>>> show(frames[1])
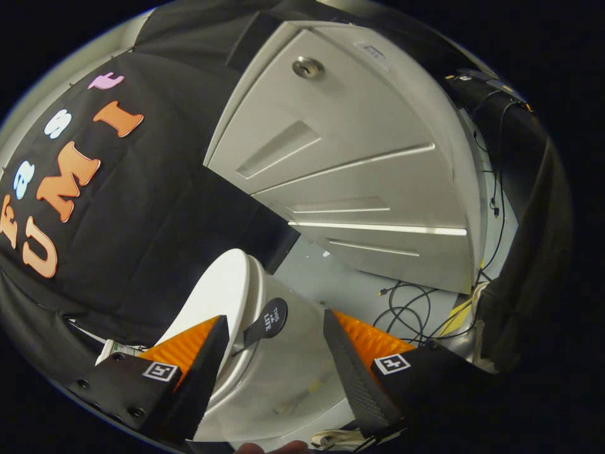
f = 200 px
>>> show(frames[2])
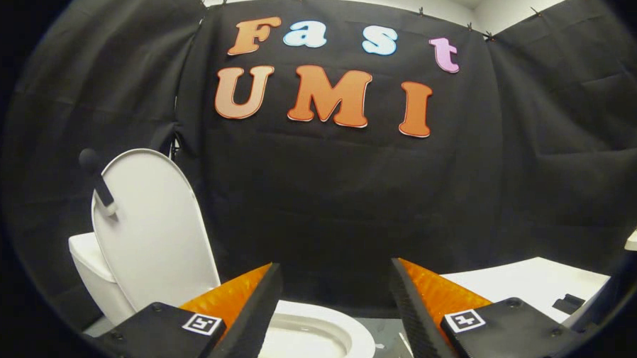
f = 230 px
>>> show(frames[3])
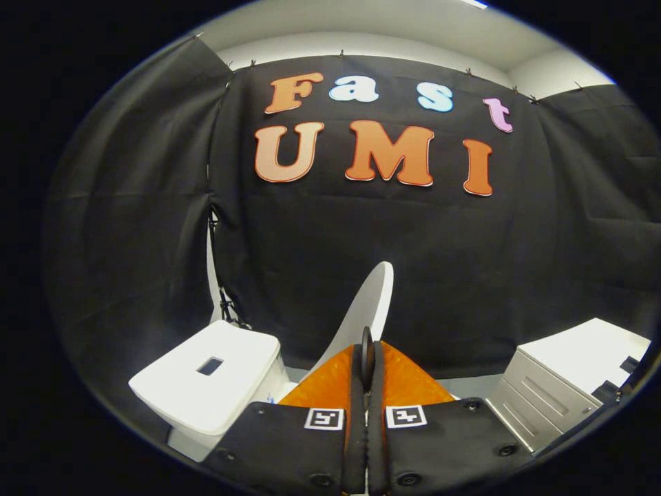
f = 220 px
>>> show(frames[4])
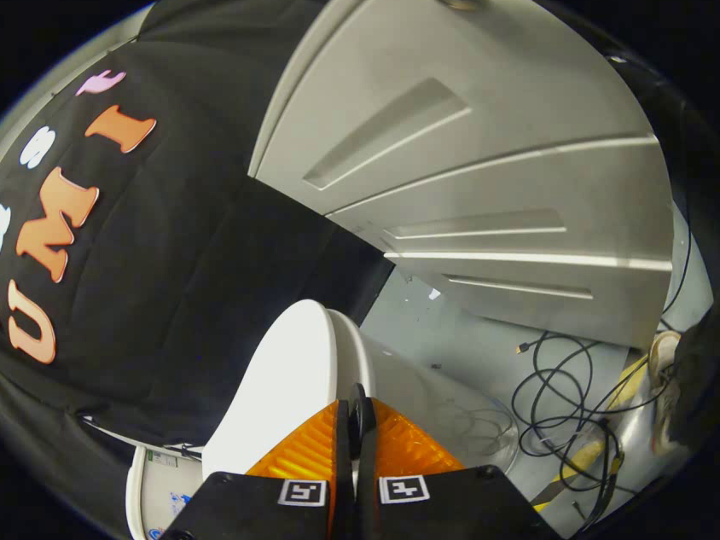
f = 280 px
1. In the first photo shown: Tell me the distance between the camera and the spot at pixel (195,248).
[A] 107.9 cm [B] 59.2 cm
A
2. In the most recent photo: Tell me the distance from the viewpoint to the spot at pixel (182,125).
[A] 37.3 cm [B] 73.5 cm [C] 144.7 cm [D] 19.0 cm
B
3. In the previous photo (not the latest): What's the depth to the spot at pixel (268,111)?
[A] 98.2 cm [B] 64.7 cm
A
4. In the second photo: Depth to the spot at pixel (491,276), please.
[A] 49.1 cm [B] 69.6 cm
A
